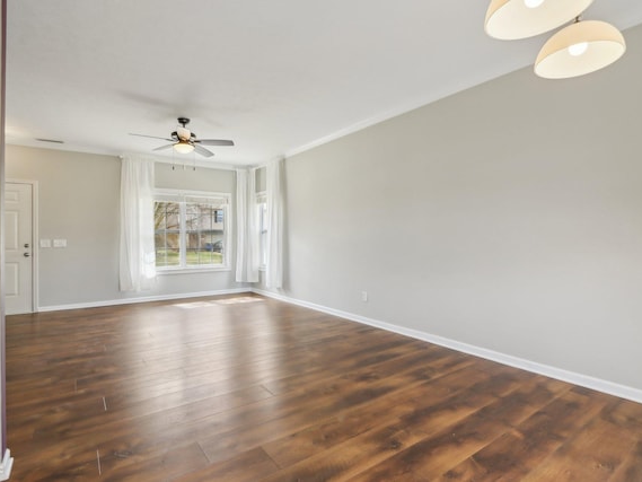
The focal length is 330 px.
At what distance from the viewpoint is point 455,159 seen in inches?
141

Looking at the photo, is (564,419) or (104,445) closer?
(104,445)

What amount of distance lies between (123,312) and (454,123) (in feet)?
18.3

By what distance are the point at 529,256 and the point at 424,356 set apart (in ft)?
4.55

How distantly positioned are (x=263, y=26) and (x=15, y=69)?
245 cm

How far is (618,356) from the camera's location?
8.47 ft

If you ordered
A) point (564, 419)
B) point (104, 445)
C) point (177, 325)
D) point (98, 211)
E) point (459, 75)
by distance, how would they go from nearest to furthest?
point (104, 445) → point (564, 419) → point (459, 75) → point (177, 325) → point (98, 211)

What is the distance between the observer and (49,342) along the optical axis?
3.73 m

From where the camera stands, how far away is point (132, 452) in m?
1.82

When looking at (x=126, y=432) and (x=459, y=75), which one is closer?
(x=126, y=432)

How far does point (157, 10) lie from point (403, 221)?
3.18m

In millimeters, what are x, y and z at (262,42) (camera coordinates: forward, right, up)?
(2651, -486, 1629)

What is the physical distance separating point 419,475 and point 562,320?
2.03 m

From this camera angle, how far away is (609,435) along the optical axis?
6.83 feet

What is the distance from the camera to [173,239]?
653 cm

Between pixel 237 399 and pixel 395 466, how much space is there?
125 cm

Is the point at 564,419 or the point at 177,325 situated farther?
the point at 177,325

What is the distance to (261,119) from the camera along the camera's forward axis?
4.35 metres

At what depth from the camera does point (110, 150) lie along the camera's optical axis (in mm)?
5701

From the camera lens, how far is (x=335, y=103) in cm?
391

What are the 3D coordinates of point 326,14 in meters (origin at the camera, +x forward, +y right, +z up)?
(2.34, 0.04, 1.63)

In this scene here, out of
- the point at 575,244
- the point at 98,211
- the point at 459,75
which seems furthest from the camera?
the point at 98,211

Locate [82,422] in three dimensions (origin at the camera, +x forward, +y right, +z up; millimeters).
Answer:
(2106, -1577, -1200)
